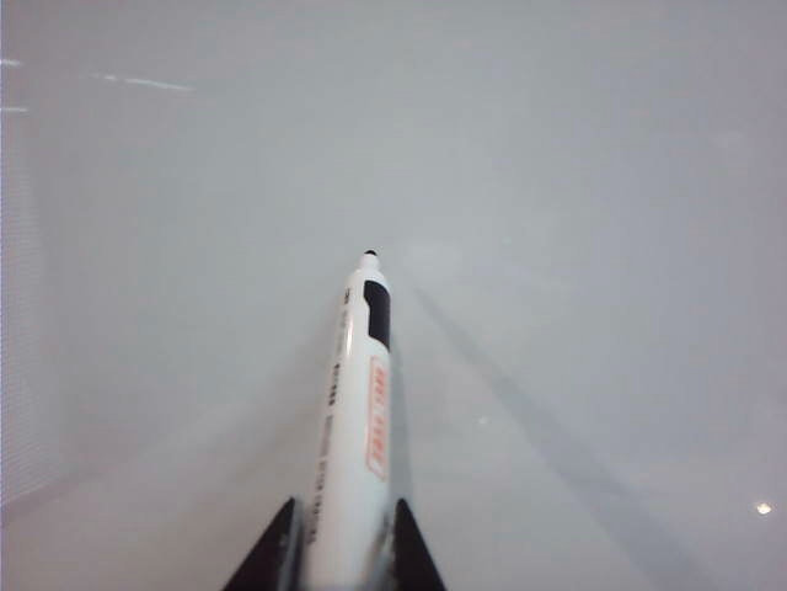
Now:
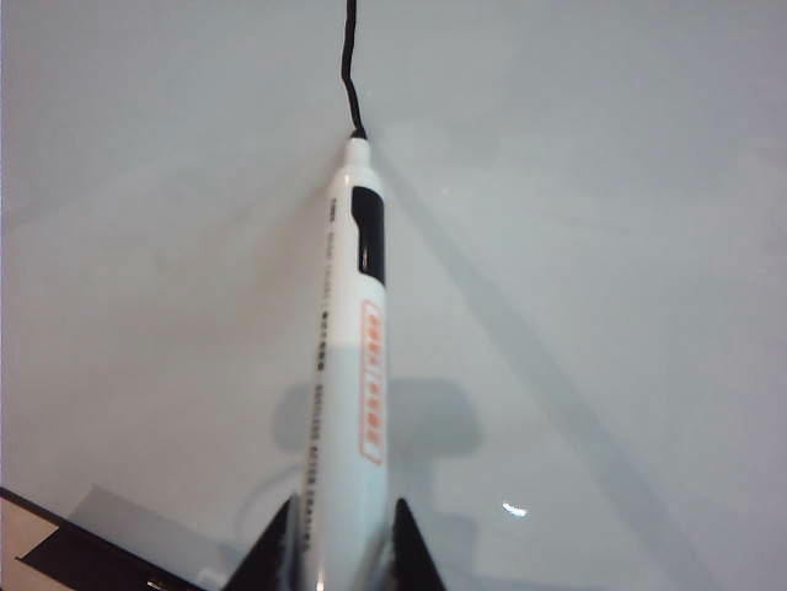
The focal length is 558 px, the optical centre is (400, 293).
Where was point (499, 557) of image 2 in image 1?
out of view
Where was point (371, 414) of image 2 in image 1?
moved
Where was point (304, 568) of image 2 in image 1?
on the gripper
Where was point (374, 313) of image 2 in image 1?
moved
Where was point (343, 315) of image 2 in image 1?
moved
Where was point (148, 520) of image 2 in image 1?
out of view
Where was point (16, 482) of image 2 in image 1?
out of view
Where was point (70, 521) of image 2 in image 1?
out of view
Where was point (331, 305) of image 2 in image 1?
moved
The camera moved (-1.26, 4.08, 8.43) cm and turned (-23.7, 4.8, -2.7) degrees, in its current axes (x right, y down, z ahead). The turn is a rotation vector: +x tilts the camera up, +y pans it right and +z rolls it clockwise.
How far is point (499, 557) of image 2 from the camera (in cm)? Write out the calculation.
Match in image 1: out of view, so can't triangulate
Estimated depth: about 24.5 cm
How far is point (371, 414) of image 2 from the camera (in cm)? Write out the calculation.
Match in image 1: it moved, so can't triangulate
Estimated depth: about 10.9 cm
